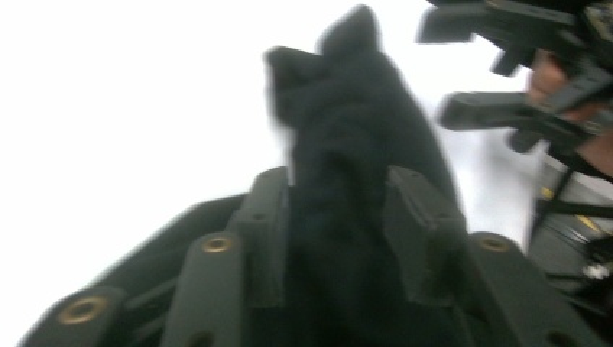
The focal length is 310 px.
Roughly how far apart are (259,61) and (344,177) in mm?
136

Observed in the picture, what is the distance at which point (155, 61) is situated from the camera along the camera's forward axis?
0.231 meters

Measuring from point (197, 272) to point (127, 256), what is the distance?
125mm

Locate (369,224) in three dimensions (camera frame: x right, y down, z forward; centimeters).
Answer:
(3.6, 3.0, 18.2)

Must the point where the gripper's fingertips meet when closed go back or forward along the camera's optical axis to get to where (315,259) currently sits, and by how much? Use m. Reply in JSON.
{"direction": "forward", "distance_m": 0.058}

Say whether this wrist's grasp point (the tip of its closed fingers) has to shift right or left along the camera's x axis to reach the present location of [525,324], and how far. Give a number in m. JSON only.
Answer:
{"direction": "right", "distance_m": 0.025}

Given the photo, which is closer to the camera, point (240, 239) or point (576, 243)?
point (240, 239)

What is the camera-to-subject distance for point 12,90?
188mm

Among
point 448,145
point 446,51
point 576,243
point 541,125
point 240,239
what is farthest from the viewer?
point 576,243

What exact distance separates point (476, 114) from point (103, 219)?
0.698ft

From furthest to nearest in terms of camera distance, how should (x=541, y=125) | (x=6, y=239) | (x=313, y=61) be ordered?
(x=313, y=61) > (x=541, y=125) > (x=6, y=239)

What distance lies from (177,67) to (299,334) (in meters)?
0.202

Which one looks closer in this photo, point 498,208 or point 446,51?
point 498,208

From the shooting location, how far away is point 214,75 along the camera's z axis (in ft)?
0.793

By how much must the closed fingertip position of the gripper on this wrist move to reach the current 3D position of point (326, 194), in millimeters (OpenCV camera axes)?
(2, 5, 76)

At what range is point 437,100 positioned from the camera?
12.51 inches

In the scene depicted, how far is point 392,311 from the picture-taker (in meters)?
0.169

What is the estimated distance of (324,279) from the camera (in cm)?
16.7

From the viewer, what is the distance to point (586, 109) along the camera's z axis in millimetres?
183

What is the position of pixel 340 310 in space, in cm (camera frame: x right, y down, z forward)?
(1.7, 7.1, 16.2)

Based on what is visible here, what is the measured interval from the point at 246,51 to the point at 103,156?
0.467 feet

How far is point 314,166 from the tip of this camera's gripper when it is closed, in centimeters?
8.8

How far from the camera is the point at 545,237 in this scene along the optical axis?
111.0 centimetres

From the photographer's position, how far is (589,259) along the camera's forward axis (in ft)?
3.668

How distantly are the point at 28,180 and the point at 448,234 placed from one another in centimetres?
20.5

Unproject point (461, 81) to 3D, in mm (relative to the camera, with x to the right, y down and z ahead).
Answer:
(174, -103, 350)

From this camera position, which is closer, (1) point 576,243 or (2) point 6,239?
(2) point 6,239
